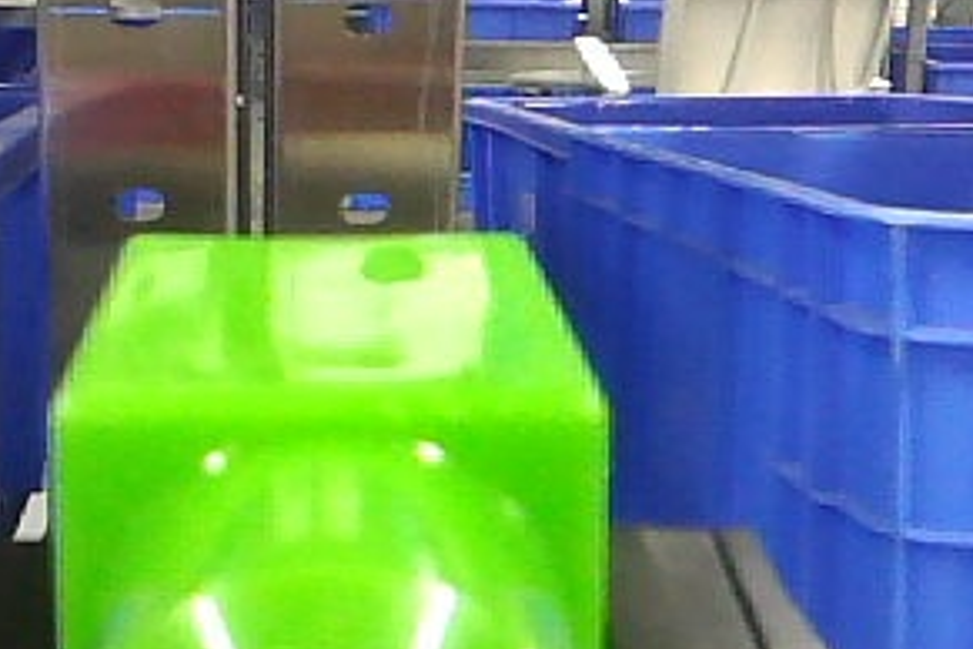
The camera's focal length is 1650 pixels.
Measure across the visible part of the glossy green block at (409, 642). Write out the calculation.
Physical size ≈ 2.8 cm
Edge pixels: (61, 642), (600, 642)
Size in pixels = 600 − 61 = 539 px
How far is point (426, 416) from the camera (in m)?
0.088
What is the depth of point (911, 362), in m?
0.406
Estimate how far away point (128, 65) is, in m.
0.416
